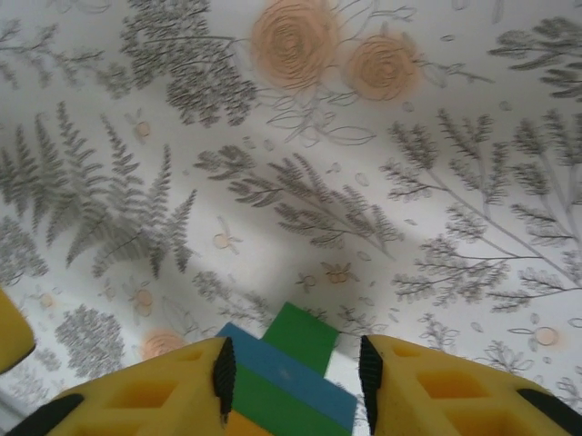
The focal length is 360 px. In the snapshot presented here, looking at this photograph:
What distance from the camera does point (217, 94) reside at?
175 mm

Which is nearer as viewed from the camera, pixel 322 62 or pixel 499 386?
pixel 499 386

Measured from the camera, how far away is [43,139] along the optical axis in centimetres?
21.1

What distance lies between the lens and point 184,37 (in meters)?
0.173

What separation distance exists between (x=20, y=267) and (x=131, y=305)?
0.091 m

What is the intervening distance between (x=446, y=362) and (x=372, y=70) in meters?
0.124

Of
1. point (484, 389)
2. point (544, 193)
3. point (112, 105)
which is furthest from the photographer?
point (112, 105)

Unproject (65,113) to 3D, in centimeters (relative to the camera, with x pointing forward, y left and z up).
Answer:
(20.3, 13.2, 6.0)

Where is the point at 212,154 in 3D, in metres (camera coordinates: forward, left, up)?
(0.182, 0.042, 0.032)

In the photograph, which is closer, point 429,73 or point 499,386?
point 499,386

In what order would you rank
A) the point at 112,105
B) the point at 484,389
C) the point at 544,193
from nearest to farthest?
the point at 484,389, the point at 544,193, the point at 112,105

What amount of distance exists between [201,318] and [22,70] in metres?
0.178

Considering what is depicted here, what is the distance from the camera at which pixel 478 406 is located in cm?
5.9

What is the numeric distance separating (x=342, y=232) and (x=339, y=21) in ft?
0.309

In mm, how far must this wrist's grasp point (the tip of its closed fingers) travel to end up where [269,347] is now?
59

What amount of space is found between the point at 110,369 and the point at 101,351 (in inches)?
0.53

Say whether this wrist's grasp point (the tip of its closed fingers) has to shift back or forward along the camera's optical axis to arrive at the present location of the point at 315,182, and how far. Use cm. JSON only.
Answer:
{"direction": "forward", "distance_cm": 7.7}

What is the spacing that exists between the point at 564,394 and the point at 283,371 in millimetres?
129

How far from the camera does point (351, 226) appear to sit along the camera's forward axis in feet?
0.559

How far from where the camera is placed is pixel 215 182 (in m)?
0.185

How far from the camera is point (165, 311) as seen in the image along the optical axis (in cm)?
21.2

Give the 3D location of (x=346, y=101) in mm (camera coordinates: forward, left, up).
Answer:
(159, -23, 52)

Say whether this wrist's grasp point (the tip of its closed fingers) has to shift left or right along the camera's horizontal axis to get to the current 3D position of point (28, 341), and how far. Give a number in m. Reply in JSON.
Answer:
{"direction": "left", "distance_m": 0.069}

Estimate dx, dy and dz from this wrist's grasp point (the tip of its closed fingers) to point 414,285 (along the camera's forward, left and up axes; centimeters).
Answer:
(7.5, -5.6, 0.3)

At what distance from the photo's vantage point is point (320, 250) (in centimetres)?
17.7

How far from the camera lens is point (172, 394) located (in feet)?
0.214
